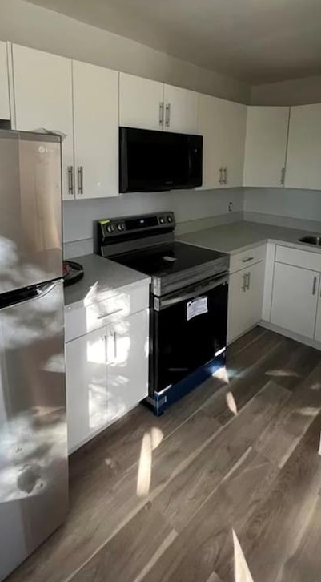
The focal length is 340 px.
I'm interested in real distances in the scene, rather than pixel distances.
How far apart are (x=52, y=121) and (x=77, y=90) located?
239mm

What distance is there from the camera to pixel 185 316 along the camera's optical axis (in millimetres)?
2201

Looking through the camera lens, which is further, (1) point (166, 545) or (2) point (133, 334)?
(2) point (133, 334)

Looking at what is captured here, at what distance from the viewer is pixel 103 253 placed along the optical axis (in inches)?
91.0

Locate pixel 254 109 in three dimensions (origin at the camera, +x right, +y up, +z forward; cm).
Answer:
(87, 172, 306)

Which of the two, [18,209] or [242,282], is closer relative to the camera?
[18,209]

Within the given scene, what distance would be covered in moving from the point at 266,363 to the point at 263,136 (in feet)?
6.61

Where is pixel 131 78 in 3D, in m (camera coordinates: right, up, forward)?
(-0.18, 1.31, 1.90)

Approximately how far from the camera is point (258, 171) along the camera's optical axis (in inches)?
127

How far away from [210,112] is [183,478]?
8.21 feet

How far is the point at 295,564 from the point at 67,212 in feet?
6.69

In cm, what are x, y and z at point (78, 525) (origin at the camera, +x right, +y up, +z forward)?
(-38, -102, 162)

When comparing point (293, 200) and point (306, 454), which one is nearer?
point (306, 454)

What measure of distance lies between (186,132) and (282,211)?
5.47 feet

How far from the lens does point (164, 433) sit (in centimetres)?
215

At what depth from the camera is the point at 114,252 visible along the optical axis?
2357mm

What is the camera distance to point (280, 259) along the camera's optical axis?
3110mm

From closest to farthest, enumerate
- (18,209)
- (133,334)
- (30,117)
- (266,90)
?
(18,209) → (30,117) → (133,334) → (266,90)

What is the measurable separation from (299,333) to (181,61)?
8.30 ft

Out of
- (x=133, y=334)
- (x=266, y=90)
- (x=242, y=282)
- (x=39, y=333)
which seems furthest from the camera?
(x=266, y=90)

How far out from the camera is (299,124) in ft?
9.74

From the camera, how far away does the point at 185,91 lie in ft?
7.51

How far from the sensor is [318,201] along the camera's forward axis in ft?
11.1
